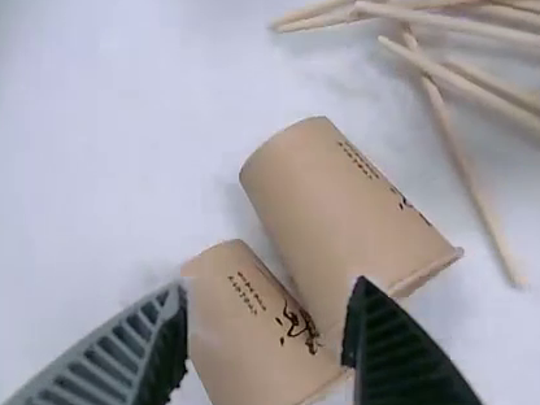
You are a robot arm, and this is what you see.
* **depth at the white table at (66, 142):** 372 mm
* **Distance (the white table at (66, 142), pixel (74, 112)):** 20 mm
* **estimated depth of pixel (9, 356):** 406 mm
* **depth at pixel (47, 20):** 370 mm
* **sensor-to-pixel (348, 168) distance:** 243 mm
